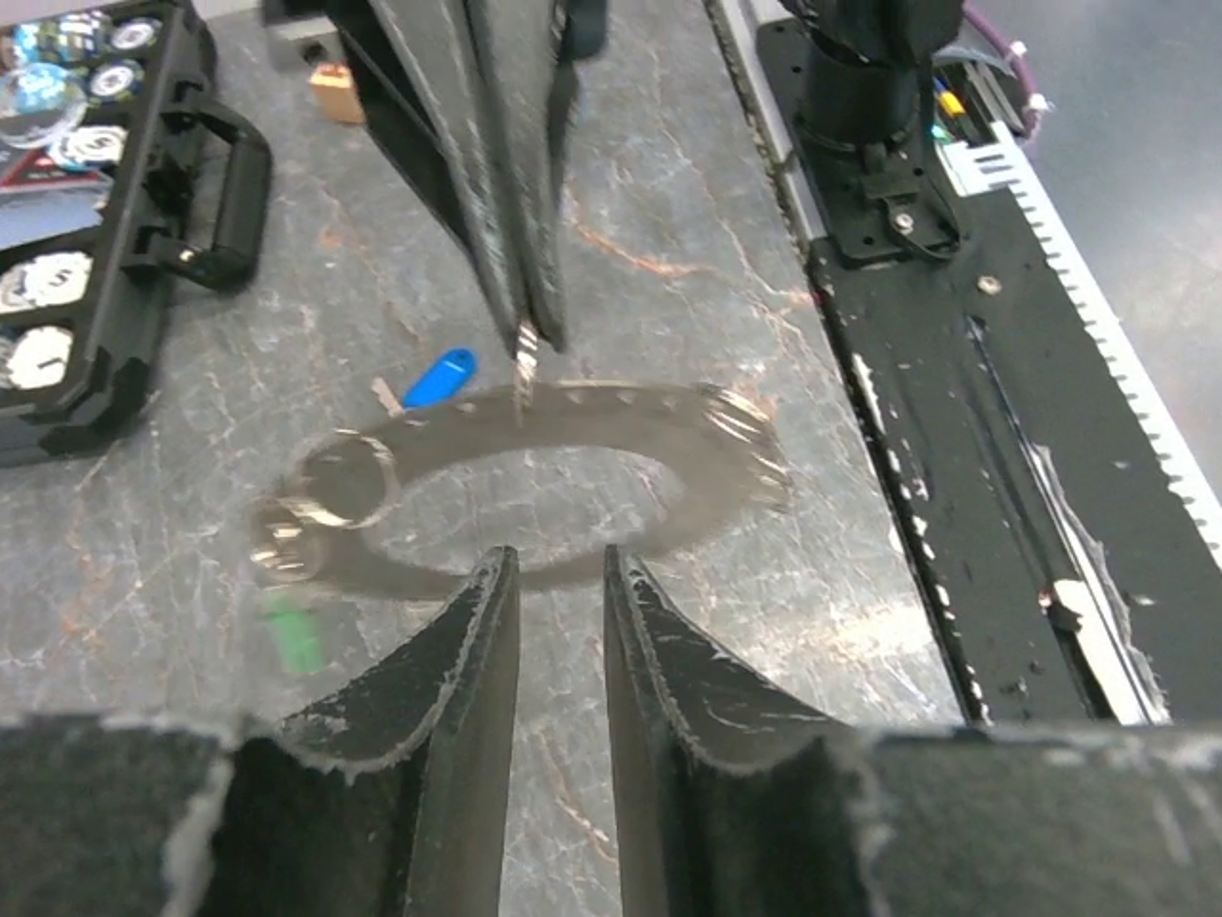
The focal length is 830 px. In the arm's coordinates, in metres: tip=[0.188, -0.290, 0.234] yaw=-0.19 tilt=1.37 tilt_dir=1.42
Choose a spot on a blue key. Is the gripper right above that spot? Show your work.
Blue key: pixel (438, 375)
Spot straight below the gripper: (660, 750)
Error right in the picture ≈ -0.106 m
Error up in the picture ≈ 0.193 m
Picture right, in the arm's axes = (cos(yaw), sin(yaw)) = (cos(-0.19), sin(-0.19)) = (0.982, -0.189)
Picture up, in the arm's axes = (-sin(yaw), cos(yaw)) = (0.189, 0.982)
Move = error right × picture right + error up × picture up = -0.106 × (0.982, -0.189) + 0.193 × (0.189, 0.982) = (-0.068, 0.210) m
Target = tip + move = (0.188, -0.290) + (-0.068, 0.210) = (0.120, -0.080) m
Length of the move = √((-0.068)² + 0.210²) = 0.221 m
Lined up (within 0.02 m)? 0.221 ≥ 0.02, so no
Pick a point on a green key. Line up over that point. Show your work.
Green key: pixel (296, 633)
Spot straight below the gripper: (660, 750)
Error right in the picture ≈ -0.169 m
Error up in the picture ≈ 0.058 m
Picture right, in the arm's axes = (cos(yaw), sin(yaw)) = (cos(-0.19), sin(-0.19)) = (0.982, -0.189)
Picture up, in the arm's axes = (-sin(yaw), cos(yaw)) = (0.189, 0.982)
Move = error right × picture right + error up × picture up = -0.169 × (0.982, -0.189) + 0.058 × (0.189, 0.982) = (-0.155, 0.089) m
Target = tip + move = (0.188, -0.290) + (-0.155, 0.089) = (0.033, -0.201) m
Length of the move = √((-0.155)² + 0.089²) = 0.179 m
Lined up already (within 0.02 m)? 0.179 ≥ 0.02, so no
